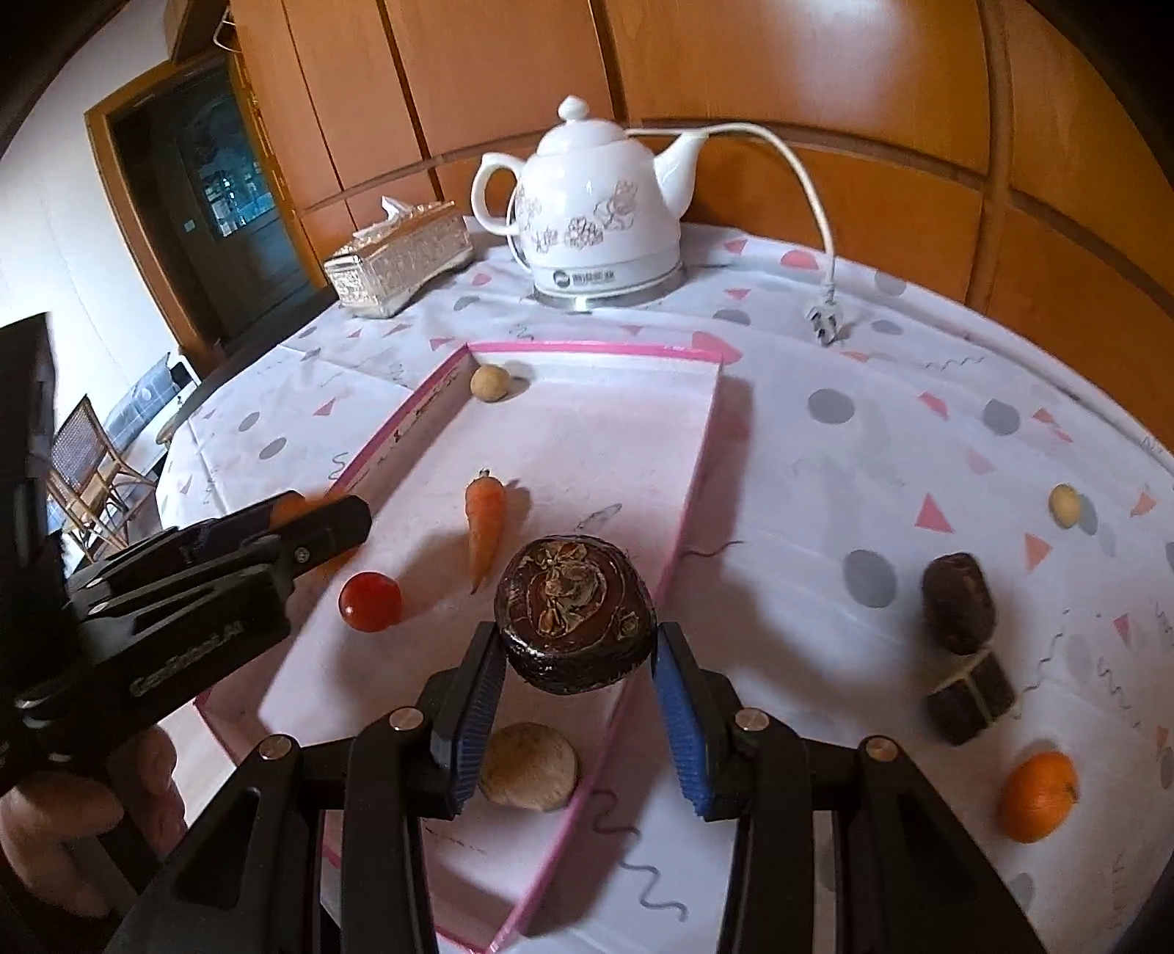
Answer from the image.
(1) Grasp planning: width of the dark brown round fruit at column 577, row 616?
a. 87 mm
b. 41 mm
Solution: b
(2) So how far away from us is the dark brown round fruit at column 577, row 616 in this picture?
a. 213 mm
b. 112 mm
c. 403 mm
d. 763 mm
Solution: b
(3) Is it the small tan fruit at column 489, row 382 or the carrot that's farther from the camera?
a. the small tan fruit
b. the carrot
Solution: a
